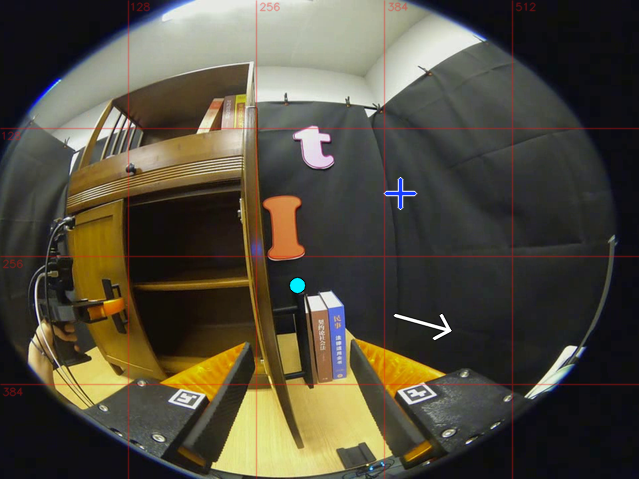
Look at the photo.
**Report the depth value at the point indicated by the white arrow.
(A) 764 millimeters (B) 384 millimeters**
A

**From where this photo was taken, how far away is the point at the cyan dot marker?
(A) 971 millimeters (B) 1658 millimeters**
A

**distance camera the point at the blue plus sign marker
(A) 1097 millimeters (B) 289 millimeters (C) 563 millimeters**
A

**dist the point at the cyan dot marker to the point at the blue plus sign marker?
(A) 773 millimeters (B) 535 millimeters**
A

